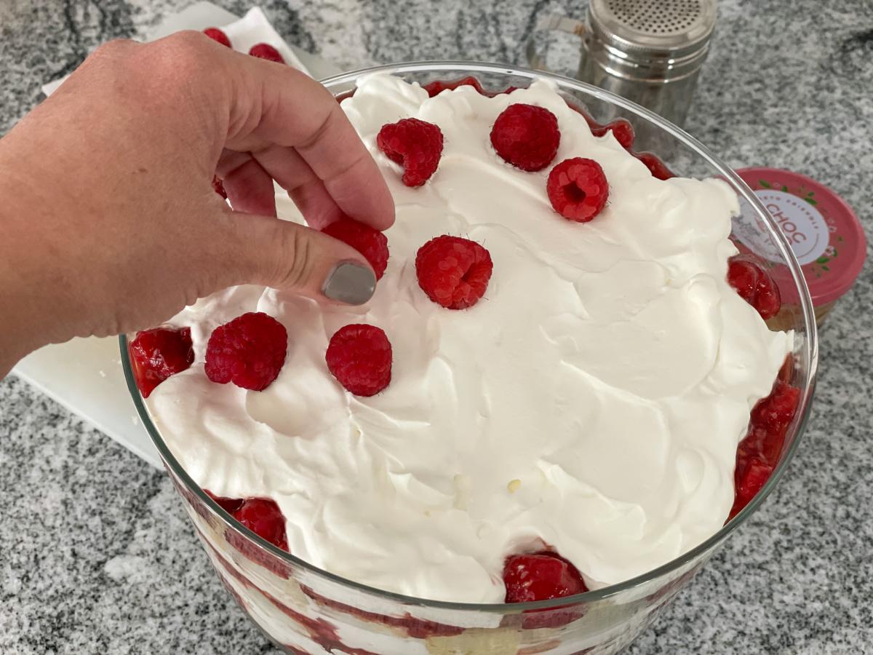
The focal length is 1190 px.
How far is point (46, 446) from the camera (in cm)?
42.2
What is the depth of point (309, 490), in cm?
31.9
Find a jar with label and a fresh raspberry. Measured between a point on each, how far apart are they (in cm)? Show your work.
Jar with label: pixel (809, 236), depth ≈ 44.6 cm
Fresh raspberry: pixel (247, 351), depth ≈ 33.0 cm
Gap in the image plane ≈ 19.7 cm
Depth gap = 44.6 − 33.0 = 11.6 cm
Straight-line distance = √(gap in the image plane² + depth gap²) = √(19.7² + 11.6²) = 22.9 cm
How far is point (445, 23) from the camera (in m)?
0.548
